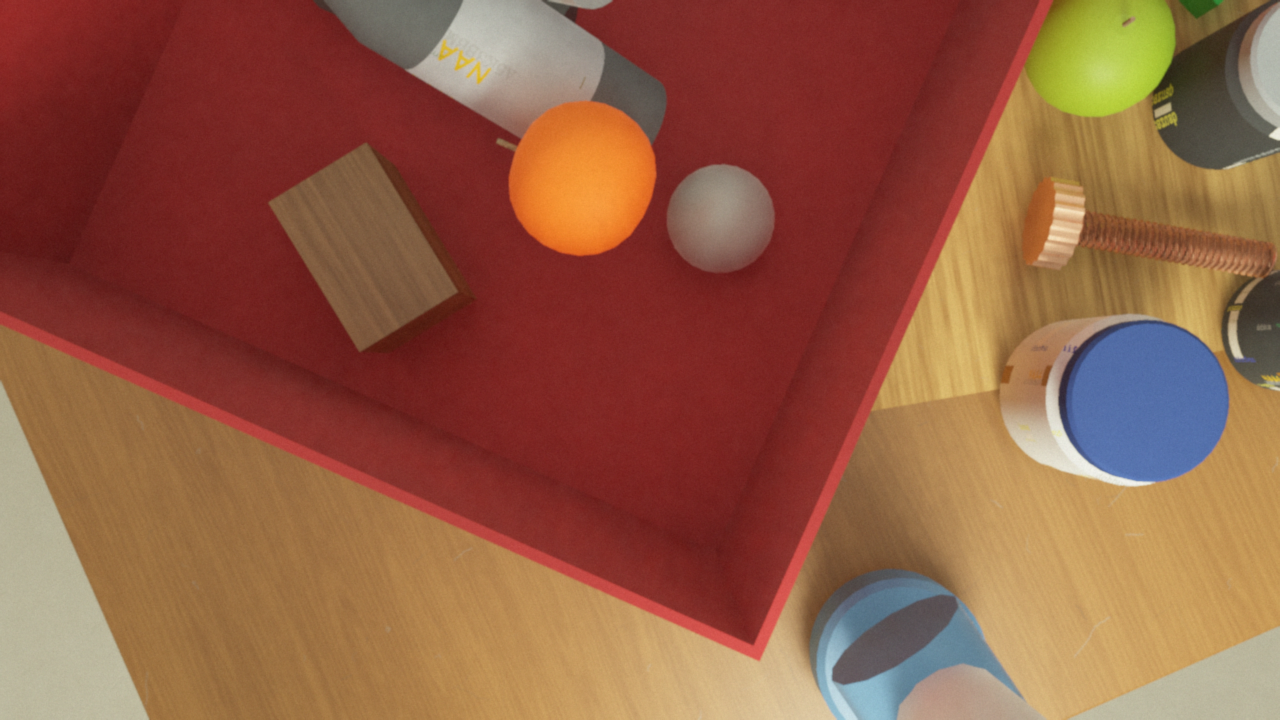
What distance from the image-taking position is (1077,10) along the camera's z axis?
1.919ft

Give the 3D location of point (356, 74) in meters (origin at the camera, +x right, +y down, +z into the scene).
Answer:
(-0.157, -0.158, 0.646)

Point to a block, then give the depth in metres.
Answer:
(372, 250), 0.578 metres

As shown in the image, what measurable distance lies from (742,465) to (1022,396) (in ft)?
0.500

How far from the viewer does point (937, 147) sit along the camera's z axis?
0.508 m

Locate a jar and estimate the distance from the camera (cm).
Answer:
(1115, 398), 54.8 cm

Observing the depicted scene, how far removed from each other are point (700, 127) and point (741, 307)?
4.02 inches

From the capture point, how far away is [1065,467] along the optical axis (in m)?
0.597

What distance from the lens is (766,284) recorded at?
64.6 centimetres

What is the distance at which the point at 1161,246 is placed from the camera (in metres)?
0.617

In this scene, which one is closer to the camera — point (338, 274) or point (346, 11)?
point (346, 11)

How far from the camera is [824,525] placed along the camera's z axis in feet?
2.127

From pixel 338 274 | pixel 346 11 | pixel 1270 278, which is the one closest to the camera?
pixel 346 11

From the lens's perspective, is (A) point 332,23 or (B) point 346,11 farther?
(A) point 332,23

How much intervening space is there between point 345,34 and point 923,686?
1.484 ft

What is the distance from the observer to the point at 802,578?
64.8cm

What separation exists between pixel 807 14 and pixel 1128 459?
291mm

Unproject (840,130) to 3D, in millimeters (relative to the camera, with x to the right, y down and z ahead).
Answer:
(111, -127, 646)

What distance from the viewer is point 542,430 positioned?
2.118ft
